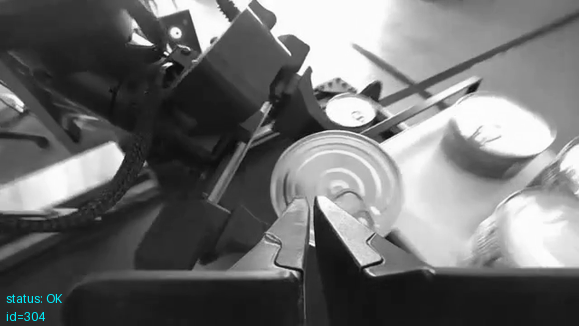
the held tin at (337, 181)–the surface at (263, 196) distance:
28.7 centimetres
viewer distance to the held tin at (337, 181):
21.3 centimetres
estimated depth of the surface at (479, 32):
251.6 centimetres
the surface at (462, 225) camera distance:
27.0 centimetres
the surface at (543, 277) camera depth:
3.5 centimetres
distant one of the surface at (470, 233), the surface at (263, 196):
The surface at (263, 196)
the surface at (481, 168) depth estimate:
28.3 centimetres
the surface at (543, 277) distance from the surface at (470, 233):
27.2 centimetres
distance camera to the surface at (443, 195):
29.4 centimetres
